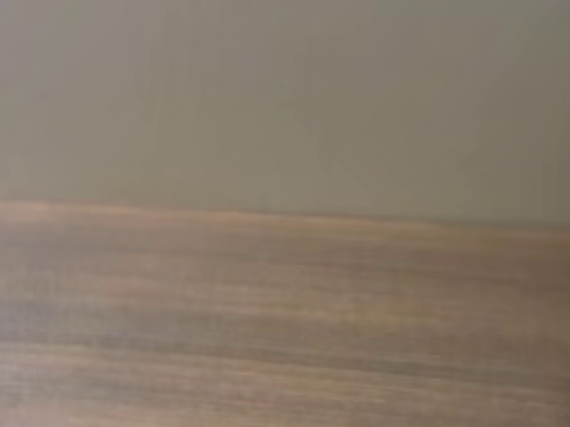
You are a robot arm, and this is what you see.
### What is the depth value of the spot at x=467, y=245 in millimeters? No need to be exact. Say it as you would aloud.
Five hundred eighty-two millimetres.

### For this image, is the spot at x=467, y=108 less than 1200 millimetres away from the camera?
Yes.

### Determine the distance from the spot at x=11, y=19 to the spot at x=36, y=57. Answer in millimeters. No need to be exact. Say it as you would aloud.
Thirty-seven millimetres.

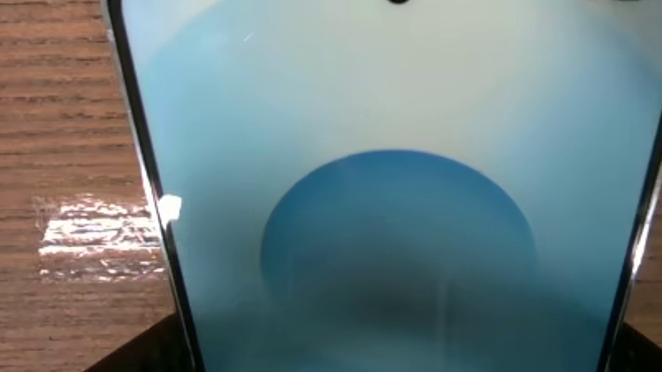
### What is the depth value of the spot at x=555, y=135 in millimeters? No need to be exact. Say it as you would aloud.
Sixty-eight millimetres.

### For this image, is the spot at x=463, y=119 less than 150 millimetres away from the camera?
Yes.

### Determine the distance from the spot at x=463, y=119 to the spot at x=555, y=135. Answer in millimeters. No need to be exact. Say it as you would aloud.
Thirteen millimetres.

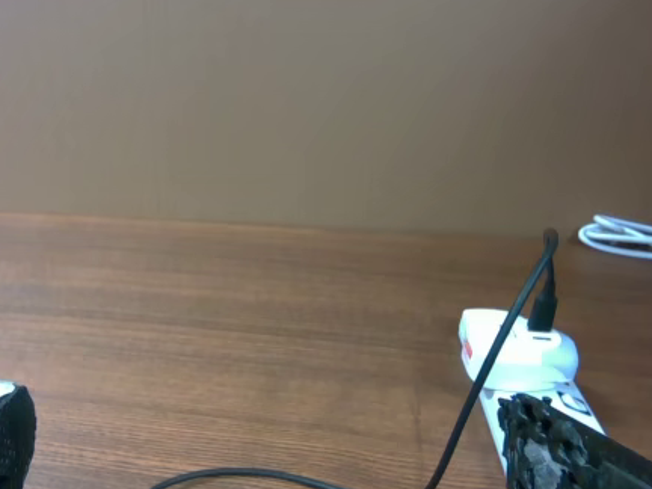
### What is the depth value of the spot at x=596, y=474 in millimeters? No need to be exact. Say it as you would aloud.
Seventy-five millimetres.

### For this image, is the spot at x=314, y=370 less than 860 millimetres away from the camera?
Yes.

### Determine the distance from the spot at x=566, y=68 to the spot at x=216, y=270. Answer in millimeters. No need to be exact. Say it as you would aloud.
Four hundred forty-five millimetres.

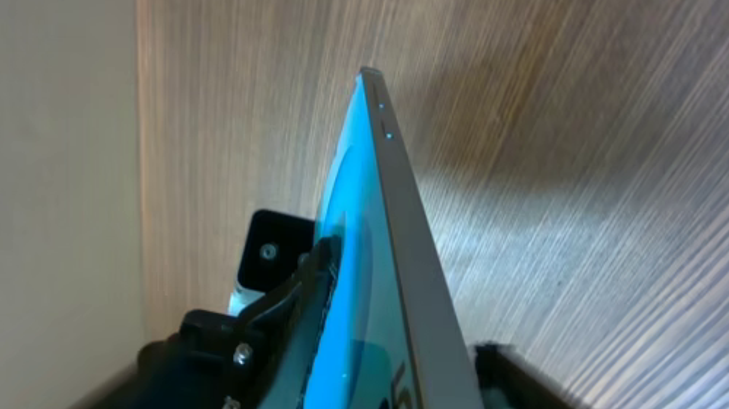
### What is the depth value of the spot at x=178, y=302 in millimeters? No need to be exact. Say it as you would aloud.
Six hundred fifty millimetres.

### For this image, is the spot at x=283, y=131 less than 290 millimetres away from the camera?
No.

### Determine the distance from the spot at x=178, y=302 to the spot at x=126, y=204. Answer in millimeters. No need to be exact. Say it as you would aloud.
One hundred fifty-nine millimetres.

